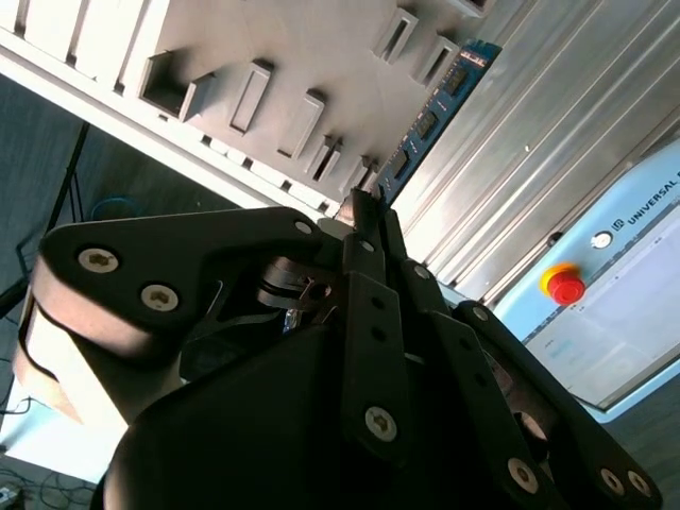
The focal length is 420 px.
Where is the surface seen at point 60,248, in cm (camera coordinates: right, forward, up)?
(-4.9, 7.3, 0.1)

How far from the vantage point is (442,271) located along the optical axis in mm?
428

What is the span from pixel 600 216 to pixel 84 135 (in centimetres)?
123.4

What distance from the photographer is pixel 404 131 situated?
0.35 meters

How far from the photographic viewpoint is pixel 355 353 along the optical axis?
3.11 inches

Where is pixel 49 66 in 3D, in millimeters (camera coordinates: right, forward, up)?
(-234, 337, 150)

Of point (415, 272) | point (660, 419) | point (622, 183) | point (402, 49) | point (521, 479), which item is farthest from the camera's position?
point (660, 419)

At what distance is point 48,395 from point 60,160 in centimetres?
141.0

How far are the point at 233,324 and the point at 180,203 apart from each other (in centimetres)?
126.7

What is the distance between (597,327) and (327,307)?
0.41 metres

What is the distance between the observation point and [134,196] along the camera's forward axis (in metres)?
1.27

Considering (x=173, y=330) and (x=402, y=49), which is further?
(x=402, y=49)

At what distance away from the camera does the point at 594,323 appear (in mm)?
415

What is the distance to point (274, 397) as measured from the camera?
0.229ft

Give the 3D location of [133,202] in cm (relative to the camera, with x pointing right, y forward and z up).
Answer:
(-62.8, 128.0, 15.1)

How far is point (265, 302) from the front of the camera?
112 millimetres

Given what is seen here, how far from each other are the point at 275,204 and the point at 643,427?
219.6cm

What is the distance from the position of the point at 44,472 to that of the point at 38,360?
2.43 metres

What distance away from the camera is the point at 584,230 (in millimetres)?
357

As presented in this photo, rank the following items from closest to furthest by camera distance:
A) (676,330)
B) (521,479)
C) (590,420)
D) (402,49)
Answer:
(521,479), (590,420), (402,49), (676,330)

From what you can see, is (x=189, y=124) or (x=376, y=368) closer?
(x=376, y=368)

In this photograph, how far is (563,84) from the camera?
0.33 m
